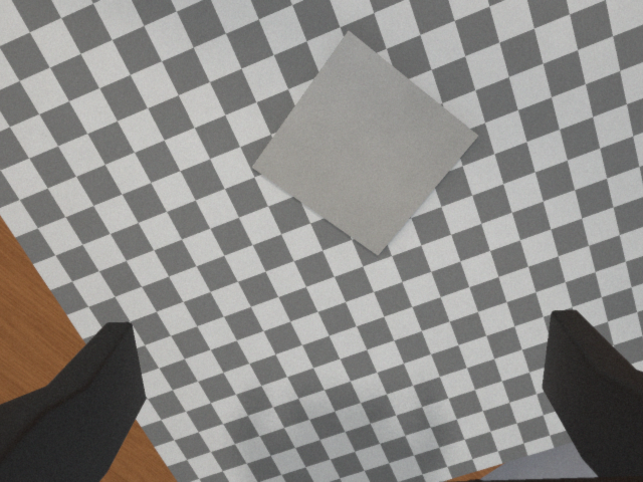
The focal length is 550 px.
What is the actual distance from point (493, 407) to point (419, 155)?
0.188 metres

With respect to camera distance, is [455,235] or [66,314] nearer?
[455,235]

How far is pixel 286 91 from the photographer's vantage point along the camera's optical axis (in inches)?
11.98

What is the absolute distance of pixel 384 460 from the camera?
15.63 inches

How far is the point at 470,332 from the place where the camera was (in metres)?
0.356

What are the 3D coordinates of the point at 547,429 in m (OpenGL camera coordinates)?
(0.159, -0.132, -0.382)

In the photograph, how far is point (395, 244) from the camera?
33.5cm

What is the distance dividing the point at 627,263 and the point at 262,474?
0.945ft

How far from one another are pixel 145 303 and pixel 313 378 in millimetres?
119

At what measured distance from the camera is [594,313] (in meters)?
0.348

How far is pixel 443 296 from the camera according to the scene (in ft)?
1.138

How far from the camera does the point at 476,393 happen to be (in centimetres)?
37.3

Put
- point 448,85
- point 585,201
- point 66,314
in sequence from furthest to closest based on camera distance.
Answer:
1. point 66,314
2. point 585,201
3. point 448,85

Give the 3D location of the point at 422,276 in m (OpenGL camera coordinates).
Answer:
(0.063, -0.022, -0.342)

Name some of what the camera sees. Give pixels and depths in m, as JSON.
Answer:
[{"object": "tile", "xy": [364, 146], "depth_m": 0.309}]

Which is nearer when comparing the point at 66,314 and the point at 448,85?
the point at 448,85

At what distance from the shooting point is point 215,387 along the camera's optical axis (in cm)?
37.8

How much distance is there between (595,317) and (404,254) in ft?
0.435
